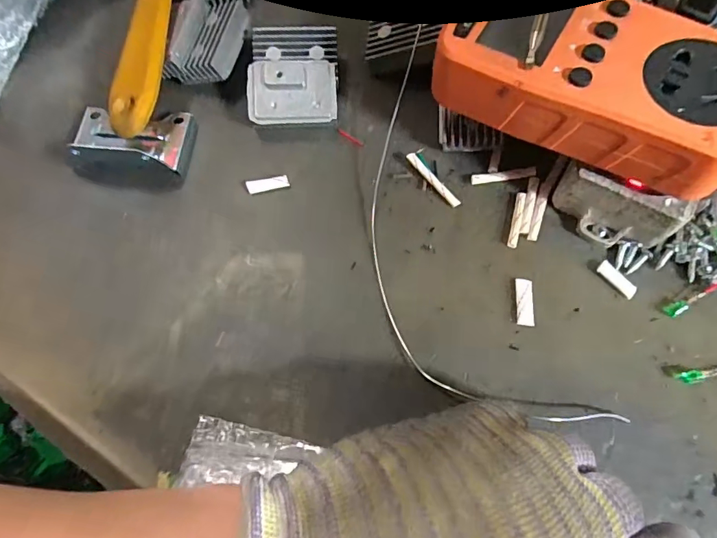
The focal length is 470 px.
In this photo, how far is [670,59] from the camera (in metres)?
0.182

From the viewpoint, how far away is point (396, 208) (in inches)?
9.36

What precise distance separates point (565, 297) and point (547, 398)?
1.90 inches

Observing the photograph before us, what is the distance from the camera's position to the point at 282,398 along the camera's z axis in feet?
0.678

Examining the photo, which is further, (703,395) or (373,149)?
(373,149)

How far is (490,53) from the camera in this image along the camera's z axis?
18.7cm

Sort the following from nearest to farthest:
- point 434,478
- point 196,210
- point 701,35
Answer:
point 434,478 → point 701,35 → point 196,210

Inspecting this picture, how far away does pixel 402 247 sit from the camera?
230 millimetres

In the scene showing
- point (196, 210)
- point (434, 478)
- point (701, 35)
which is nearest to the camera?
point (434, 478)

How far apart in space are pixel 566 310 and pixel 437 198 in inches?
3.24

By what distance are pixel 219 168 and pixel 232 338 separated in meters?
0.090

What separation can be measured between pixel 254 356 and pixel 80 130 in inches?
6.04

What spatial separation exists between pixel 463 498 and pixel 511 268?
4.73 inches

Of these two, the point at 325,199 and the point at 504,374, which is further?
the point at 325,199

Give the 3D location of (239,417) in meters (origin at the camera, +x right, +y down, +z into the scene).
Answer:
(-0.052, 0.065, 0.203)

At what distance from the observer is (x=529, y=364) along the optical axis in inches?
8.21

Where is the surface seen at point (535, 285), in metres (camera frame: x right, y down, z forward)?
(0.084, 0.008, 0.221)

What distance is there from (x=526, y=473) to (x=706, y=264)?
151 millimetres

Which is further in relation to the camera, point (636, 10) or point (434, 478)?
point (636, 10)

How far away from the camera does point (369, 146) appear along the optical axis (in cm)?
25.2

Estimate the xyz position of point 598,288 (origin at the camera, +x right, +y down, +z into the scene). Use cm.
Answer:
(11.3, 0.9, 22.0)

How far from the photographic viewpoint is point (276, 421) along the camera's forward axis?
0.202 metres

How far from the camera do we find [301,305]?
0.724 ft
